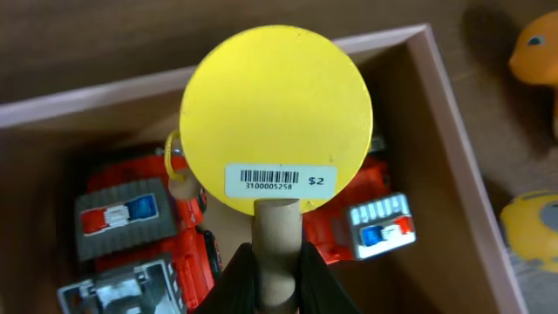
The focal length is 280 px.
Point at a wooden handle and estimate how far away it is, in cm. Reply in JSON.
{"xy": [277, 217], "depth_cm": 7.5}
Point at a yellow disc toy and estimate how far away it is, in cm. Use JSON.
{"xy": [275, 110], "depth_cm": 7.1}
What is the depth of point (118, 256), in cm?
12.3
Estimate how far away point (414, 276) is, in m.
0.182
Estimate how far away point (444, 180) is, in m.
0.134
